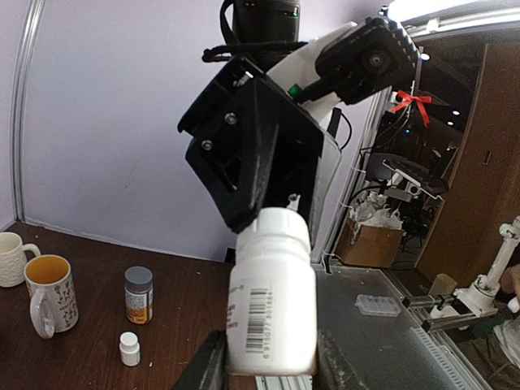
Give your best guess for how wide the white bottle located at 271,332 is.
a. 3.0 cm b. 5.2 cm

a. 3.0 cm

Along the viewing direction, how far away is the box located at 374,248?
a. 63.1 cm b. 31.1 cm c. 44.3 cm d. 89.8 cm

d. 89.8 cm

